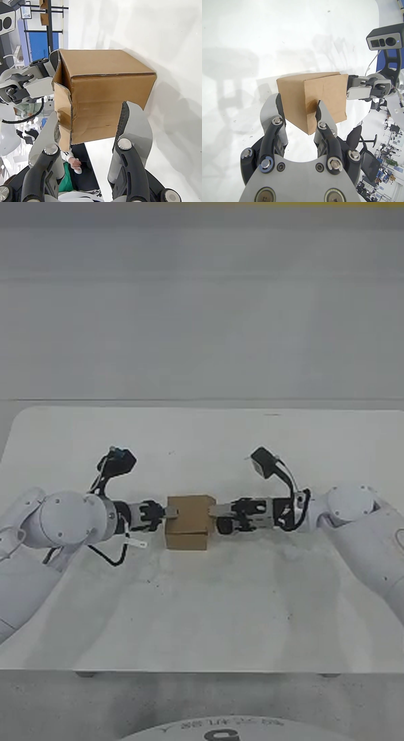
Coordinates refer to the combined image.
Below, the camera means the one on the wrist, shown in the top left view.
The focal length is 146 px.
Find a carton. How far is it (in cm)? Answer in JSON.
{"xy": [102, 98], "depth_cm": 13.0}
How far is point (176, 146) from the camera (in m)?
0.120
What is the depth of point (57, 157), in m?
0.087
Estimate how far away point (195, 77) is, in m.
0.095
